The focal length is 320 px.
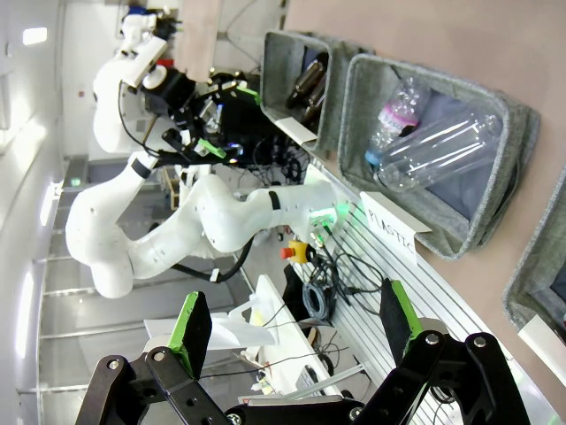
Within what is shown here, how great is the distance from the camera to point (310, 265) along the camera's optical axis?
3.606 feet

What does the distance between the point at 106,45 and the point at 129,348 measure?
4.40 metres

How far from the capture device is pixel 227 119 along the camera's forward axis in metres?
2.33

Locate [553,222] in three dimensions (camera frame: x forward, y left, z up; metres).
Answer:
(0.281, -0.308, -0.005)

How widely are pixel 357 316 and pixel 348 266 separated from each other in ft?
0.49

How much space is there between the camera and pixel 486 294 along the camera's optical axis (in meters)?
0.41

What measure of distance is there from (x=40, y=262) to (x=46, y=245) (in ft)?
1.12

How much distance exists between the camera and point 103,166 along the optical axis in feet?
17.64

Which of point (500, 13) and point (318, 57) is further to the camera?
point (318, 57)

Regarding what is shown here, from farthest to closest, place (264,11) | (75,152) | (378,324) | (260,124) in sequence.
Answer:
(75,152) → (260,124) → (264,11) → (378,324)

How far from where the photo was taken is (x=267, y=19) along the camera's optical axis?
1.82m

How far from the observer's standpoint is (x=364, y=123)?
547mm

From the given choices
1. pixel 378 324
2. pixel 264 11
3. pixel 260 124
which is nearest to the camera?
pixel 378 324

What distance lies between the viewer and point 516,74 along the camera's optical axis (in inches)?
12.89

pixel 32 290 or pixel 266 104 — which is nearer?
pixel 266 104

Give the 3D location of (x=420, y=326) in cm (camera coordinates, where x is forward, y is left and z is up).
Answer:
(10.0, -4.6, -3.7)

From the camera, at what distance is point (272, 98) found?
32.68 inches

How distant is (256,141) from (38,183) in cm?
351.0

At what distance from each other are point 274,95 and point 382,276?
1.836 feet

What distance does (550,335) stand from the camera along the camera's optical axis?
27.1 cm

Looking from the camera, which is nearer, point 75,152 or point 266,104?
point 266,104

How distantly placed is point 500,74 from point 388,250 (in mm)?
508

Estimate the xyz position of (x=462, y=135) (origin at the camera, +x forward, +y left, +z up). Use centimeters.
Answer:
(41.9, -26.0, 12.2)
